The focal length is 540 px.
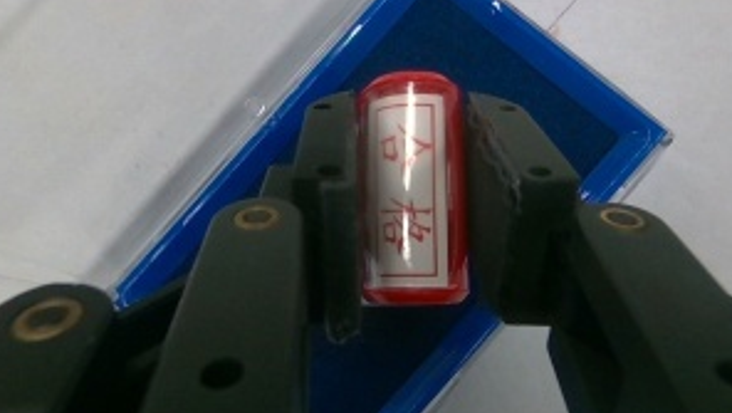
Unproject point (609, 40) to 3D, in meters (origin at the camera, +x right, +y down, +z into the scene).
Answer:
(0.072, -0.049, 0.155)

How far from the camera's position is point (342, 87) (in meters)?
0.149

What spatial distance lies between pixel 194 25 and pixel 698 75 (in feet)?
0.500

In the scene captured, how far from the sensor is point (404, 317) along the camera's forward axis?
142 millimetres

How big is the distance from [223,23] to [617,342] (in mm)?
147

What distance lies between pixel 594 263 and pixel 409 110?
0.043 meters

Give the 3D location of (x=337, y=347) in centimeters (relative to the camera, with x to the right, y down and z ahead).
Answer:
(-0.7, 3.7, 14.3)

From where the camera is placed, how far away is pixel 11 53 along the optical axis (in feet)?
0.574

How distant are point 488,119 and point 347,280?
4.0cm

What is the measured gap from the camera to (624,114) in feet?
0.450

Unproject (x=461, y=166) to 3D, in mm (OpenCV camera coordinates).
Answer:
(18, -8, 101)

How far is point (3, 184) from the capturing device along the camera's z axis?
6.79 inches

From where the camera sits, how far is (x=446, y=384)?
0.139 metres

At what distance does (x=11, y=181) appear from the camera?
0.565ft

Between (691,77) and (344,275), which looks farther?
(691,77)

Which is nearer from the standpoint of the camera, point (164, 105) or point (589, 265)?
point (589, 265)

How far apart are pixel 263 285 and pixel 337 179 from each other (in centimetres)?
2.5

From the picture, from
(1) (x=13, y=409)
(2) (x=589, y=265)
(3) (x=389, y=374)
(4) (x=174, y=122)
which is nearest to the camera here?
(1) (x=13, y=409)

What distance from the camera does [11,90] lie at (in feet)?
0.571

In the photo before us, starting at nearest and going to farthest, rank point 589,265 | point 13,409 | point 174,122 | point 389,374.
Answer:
point 13,409 < point 589,265 < point 389,374 < point 174,122

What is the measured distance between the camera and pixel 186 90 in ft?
0.551

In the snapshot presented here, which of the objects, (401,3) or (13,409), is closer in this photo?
(13,409)

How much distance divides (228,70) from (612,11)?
0.117 meters
